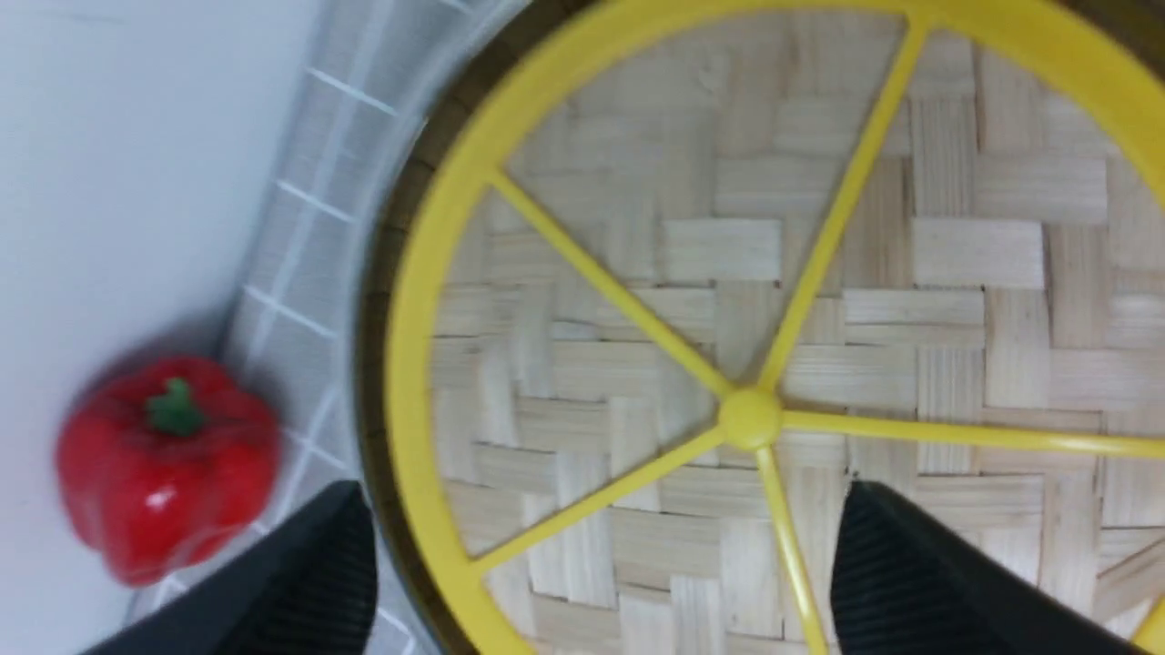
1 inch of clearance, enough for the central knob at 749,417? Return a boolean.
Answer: True
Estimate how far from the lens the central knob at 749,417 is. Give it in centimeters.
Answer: About 20 centimeters
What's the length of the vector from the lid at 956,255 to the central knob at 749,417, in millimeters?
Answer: About 59 millimeters
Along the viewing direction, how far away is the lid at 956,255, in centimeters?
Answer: About 19 centimeters
